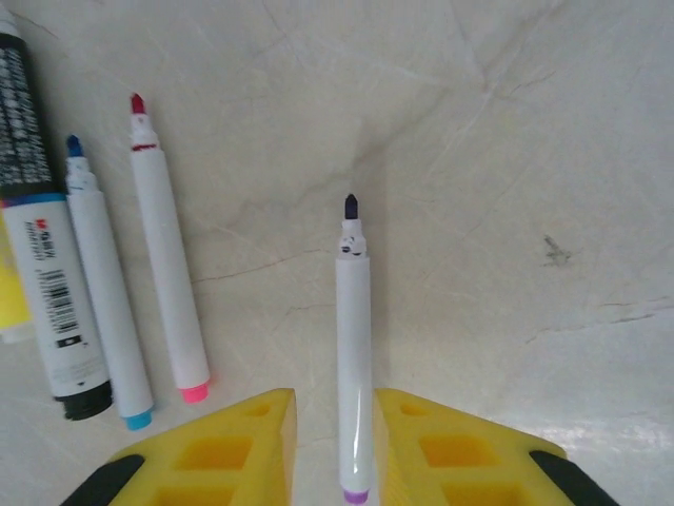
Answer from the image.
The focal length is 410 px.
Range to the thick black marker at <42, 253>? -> 4.4 inches.
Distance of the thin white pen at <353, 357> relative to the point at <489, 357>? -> 1.5 inches.
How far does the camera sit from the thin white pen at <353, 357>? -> 4.6 inches.
